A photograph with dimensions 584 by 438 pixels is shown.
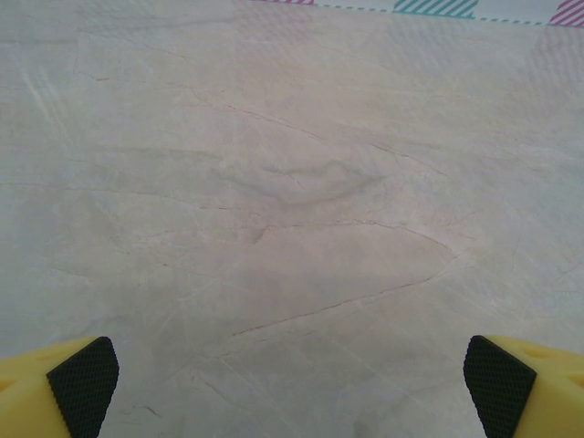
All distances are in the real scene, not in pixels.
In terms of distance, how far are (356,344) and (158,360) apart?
8.2 centimetres

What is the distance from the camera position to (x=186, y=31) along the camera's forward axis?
298mm

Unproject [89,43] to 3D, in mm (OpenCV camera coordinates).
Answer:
(-154, -139, 278)

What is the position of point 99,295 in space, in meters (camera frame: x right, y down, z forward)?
(-0.084, 0.033, 0.158)

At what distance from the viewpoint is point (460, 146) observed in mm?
236

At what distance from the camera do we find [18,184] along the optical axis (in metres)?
0.19

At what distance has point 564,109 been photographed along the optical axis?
271 millimetres

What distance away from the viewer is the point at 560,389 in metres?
0.06

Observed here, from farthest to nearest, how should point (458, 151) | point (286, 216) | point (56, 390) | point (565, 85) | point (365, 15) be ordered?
point (365, 15) > point (565, 85) > point (458, 151) > point (286, 216) > point (56, 390)

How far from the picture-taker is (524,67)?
30.3 cm

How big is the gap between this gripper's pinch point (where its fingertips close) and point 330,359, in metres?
0.06

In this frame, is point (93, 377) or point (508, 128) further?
point (508, 128)

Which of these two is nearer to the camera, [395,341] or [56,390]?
[56,390]

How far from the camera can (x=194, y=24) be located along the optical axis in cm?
30.5

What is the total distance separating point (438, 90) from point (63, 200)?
0.869 feet

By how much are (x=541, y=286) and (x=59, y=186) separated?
0.26m

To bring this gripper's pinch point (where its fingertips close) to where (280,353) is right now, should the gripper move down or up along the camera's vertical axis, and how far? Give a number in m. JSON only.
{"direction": "down", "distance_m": 0.020}

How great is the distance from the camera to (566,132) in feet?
0.83

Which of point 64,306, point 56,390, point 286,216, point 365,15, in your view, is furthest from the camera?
point 365,15

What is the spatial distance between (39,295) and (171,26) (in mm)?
244

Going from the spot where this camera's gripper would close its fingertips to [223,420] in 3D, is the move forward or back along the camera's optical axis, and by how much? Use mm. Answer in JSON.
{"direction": "forward", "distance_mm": 40}

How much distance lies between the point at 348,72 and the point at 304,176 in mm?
120

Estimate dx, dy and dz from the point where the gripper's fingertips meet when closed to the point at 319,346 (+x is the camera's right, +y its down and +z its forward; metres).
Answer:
(0.013, 0.018, 0.059)

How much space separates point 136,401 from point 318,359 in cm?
7.2

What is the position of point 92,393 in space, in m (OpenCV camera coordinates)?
(-0.045, 0.041, 0.083)

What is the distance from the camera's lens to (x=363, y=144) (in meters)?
0.23

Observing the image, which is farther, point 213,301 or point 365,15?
point 365,15
